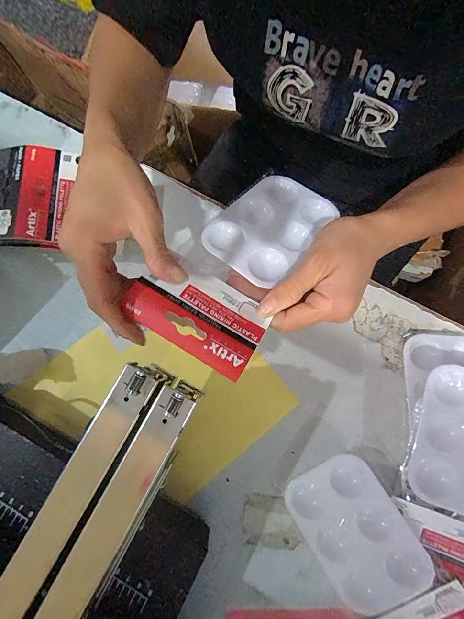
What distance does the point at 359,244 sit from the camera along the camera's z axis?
0.637 feet

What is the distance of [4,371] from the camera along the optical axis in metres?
0.263

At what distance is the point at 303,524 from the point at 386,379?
16.3cm

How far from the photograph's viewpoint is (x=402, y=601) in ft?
0.769

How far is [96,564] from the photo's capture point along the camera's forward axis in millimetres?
168

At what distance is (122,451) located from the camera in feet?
0.585

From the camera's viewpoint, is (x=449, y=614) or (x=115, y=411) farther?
(x=449, y=614)

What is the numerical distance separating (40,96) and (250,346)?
0.871 metres

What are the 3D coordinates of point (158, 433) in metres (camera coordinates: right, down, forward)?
(-0.047, 0.080, 0.178)

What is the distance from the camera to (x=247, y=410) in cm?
29.2

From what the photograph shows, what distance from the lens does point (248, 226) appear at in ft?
0.801

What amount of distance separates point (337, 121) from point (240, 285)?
17.0cm

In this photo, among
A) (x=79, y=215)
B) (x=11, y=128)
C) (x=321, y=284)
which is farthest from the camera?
(x=11, y=128)

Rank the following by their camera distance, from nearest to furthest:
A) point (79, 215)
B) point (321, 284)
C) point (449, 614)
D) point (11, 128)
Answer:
point (79, 215), point (321, 284), point (449, 614), point (11, 128)

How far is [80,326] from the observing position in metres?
0.309

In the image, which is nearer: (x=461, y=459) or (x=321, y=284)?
(x=321, y=284)

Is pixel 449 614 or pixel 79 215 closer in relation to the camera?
pixel 79 215

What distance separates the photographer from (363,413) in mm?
286

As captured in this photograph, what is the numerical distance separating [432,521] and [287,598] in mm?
147

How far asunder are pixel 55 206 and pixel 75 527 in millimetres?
270

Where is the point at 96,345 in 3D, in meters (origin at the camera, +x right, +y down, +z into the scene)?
(-0.148, 0.039, 0.302)

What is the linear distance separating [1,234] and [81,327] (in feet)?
0.374

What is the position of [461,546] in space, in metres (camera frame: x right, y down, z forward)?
(0.198, 0.204, 0.238)
